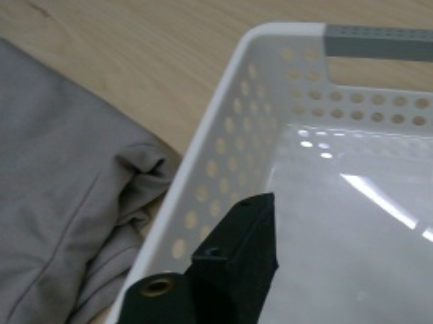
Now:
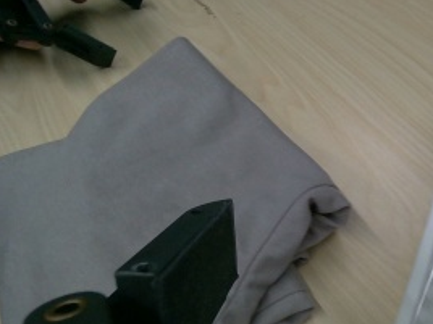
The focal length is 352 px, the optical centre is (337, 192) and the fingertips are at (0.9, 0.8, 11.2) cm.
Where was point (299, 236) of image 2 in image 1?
[114, 193]
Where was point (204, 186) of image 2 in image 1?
[32, 173]
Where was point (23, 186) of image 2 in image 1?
out of view
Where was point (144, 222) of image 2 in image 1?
out of view
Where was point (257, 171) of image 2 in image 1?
[90, 150]
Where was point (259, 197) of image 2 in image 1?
[86, 171]
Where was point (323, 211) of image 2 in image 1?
[144, 169]
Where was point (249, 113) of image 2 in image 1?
[84, 100]
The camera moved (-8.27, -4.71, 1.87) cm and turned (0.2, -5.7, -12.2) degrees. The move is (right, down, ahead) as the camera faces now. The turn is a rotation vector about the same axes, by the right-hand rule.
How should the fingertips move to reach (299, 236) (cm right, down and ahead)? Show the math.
Match in image 1: (114, 193)
Lens distortion: small
Corrected for the turn = (114, 193) rotated by (-0.2, 5.7, 12.2) degrees = (164, 153)
Shift in x = 164 - 299 = -135 px
Pixels from centre = 164 - 337 = -173 px
Depth = (focal length * move right - pixels from centre * move ahead) / shift = (352 * (-8.27) - (-173) * 1.87) / (-135) = (-2911.04 - (-323.51)) / (-135) = -2587.53 / (-135) = 19.2 cm
Right of the camera = (x - centre x) * depth / focal length = (299 - 337) * 19.2 / 352 = -2.1 cm
Down from the camera = (y - centre y) * depth / focal length = (236 - 192) * 19.2 / 352 = 2.4 cm
From the fingertips = (right, down, depth) - fingertips = (-2.1, 2.4, 19.2) - (0.9, 0.8, 11.2) = (-3.0, 1.6, 8.0) cm
Would the fingertips close on that exact spot? no
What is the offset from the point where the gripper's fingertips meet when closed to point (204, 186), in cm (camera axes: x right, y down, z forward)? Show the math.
Match in image 1: (32, 173)
Lens distortion: small
Corrected for the turn = (32, 173) rotated by (-0.2, 5.7, 12.2) degrees = (98, 120)
Shift in x = 98 - 204 = -106 px
Pixels from centre = 98 - 337 = -239 px
Depth = (focal length * move right - pixels from centre * move ahead) / shift = (352 * (-8.27) - (-239) * 1.87) / (-106) = (-2911.04 - (-446.93)) / (-106) = -2464.11 / (-106) = 23.2 cm
Right of the camera = (x - centre x) * depth / focal length = (204 - 337) * 23.2 / 352 = -8.8 cm
Down from the camera = (y - centre y) * depth / focal length = (186 - 192) * 23.2 / 352 = -0.4 cm
From the fingertips = (right, down, depth) - fingertips = (-8.8, -0.4, 23.2) - (0.9, 0.8, 11.2) = (-9.7, -1.2, 12.0) cm
Would the fingertips close on that exact spot? no
